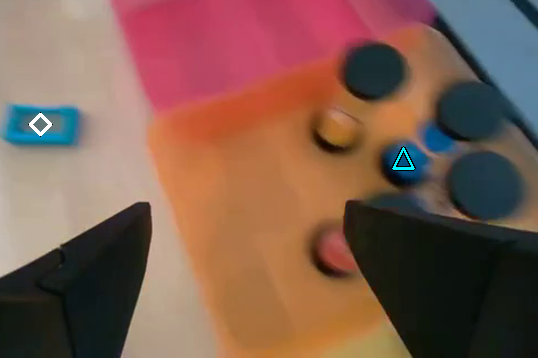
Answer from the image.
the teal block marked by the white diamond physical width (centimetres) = 3.7
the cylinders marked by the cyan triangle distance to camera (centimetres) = 29.7
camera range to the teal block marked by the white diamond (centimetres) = 33.1
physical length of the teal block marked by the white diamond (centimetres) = 6.6
